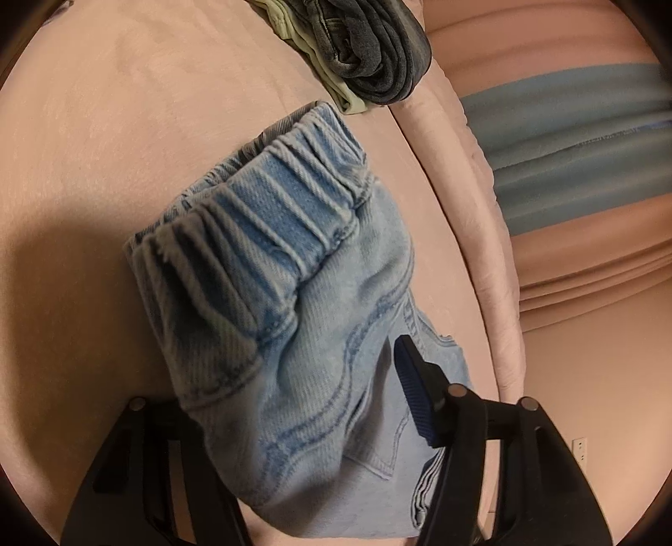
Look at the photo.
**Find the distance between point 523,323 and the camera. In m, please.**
The depth is 1.203 meters.

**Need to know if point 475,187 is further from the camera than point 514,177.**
No

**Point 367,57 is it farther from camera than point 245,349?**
Yes

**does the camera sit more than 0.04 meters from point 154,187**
Yes

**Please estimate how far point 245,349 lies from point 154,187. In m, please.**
Around 0.069 meters.

